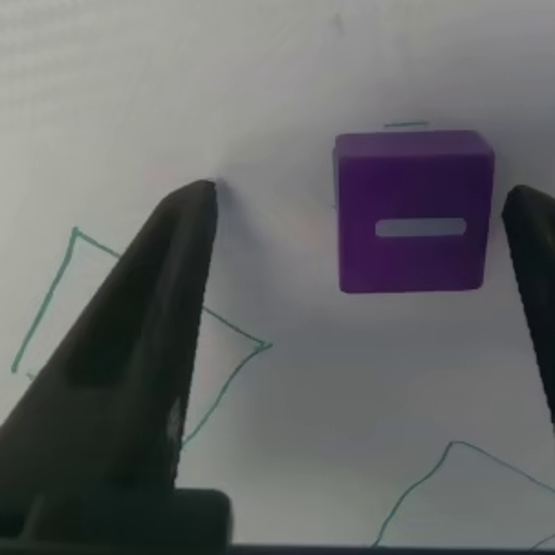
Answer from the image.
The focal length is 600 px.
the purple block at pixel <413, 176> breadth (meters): 0.029
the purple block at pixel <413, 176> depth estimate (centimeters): 11.1
